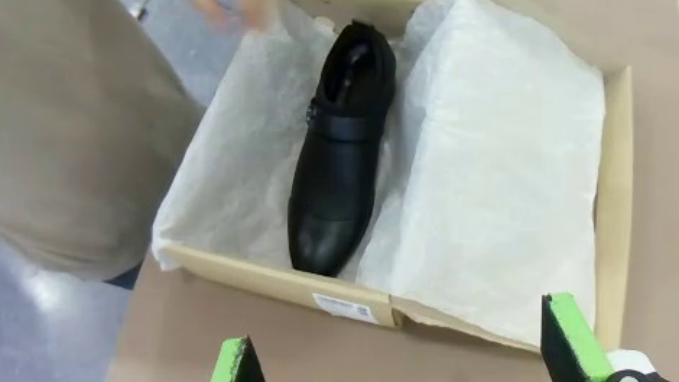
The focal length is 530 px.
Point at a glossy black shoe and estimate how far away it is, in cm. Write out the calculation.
Position in the image: (332, 196)
Opposite edges: (304, 141), (378, 156)
Apparent size = sqrt((378 - 304)^2 + (156 - 141)^2) = 76 px
Actual size ≈ 7.5 cm
Distance from the camera = focal length * actual size / apparent size = 530 * 7.5 / 76 = 52.3 cm
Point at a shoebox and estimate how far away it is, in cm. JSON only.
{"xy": [380, 3], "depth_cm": 57.6}
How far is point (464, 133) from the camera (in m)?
0.457
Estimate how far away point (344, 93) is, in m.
0.549
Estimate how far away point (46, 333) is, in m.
1.511
